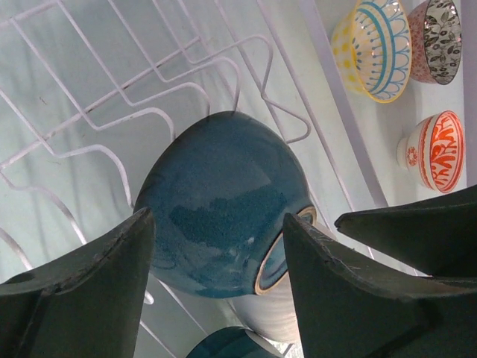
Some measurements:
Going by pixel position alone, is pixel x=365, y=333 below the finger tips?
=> Yes.
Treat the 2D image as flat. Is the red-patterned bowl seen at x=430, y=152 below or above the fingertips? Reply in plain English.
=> The red-patterned bowl seen at x=430, y=152 appears above the fingertips in the 2D image.
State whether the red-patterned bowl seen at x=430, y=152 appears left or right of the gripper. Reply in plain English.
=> Confirmed: right.
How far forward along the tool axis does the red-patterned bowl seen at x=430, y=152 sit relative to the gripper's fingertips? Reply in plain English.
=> Around 209 mm to go.
